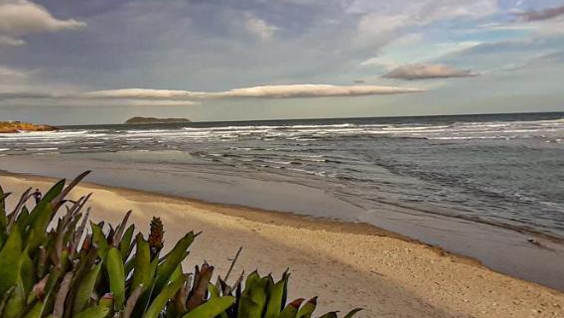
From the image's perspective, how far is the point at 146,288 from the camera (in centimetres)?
141

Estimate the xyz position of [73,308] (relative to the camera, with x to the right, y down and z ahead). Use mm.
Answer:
(-515, 369, 1237)

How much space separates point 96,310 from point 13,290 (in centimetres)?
20

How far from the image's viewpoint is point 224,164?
2250cm

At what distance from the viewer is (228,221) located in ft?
30.5

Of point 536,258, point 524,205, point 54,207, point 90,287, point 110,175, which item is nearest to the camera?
point 90,287

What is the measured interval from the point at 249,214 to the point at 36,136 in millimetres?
57349

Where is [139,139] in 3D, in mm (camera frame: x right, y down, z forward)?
(-13811, -1813, 49031)

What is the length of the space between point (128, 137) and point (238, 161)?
33.6m

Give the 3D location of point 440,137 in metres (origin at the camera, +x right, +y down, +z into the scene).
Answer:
(11.18, -1.54, 41.94)

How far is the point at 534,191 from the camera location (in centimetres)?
1539

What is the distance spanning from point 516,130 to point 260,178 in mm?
40174

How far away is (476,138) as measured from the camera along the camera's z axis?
39.8m

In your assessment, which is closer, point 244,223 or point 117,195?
point 244,223

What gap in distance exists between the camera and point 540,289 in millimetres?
6820

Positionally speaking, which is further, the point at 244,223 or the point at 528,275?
the point at 244,223

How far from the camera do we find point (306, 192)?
48.1 ft

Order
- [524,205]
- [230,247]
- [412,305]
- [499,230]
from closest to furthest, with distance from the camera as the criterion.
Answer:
[412,305] → [230,247] → [499,230] → [524,205]

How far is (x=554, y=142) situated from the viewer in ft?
112

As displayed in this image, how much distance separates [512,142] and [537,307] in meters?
30.7

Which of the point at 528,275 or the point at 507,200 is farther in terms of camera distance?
the point at 507,200

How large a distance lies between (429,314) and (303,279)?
1.32 metres

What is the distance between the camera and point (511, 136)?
41.7 m
